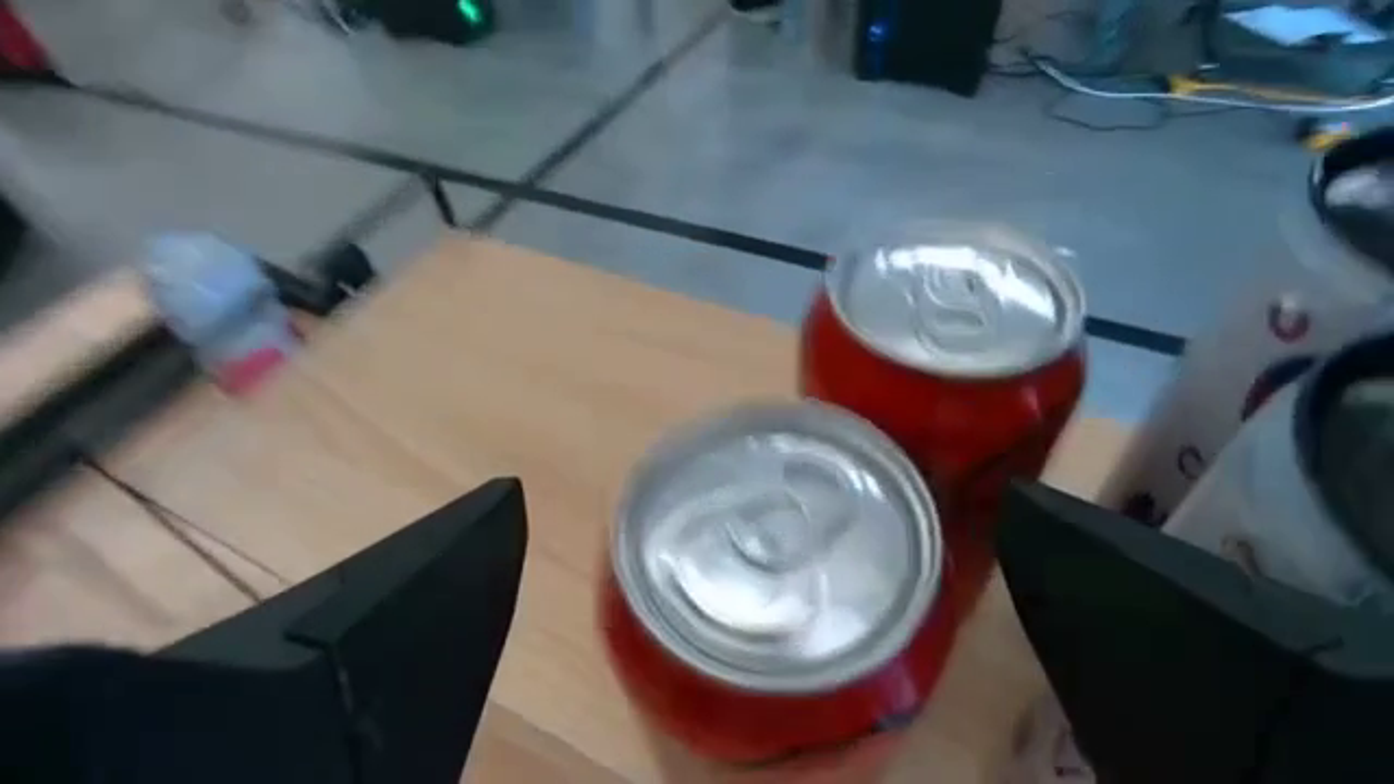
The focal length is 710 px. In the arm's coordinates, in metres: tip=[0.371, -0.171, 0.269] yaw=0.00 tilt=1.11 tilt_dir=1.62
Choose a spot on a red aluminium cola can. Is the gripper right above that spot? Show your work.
Red aluminium cola can: at (774, 584)
Where the gripper would land: (768, 548)
Gap right in the image ≈ 0.000 m
Gap up in the image ≈ -0.006 m
Image right, in the arm's axes = (cos(yaw), sin(yaw)) = (cos(0.00), sin(0.00)) = (1.000, 0.000)
Image up, in the arm's axes = (-sin(yaw), cos(yaw)) = (0.000, 1.000)
Move = gap right * image right + gap up * image up = 0.000 * (1.000, 0.000) + (-0.006) * (0.000, 1.000) = (0.000, -0.006) m
Goal = tip + move = (0.371, -0.171) + (0.000, -0.006) = (0.371, -0.177) m
Distance to move = sqrt(0.000^2 + (-0.006)^2) = 0.006 m
Lined up (within 0.02 m)? 0.006 < 0.02, so yes
